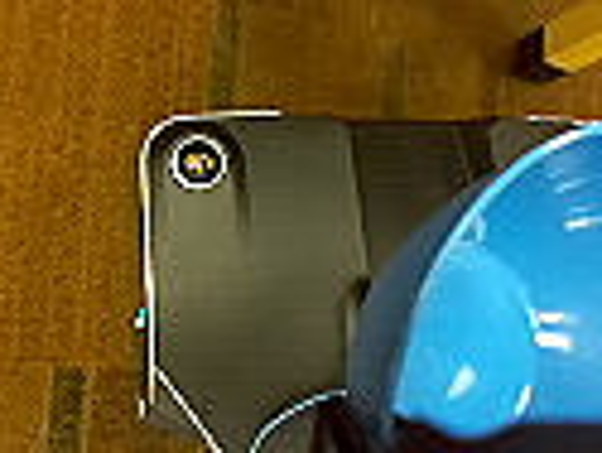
point <363, 267> distance from lens:
18.7 inches
larger camera distance point <373, 113> or the bright blue bowl at <546, 301>:
point <373, 113>
point <358, 354> distance to camera:
4.8 inches
camera range to point <31, 190>:
25.5 inches
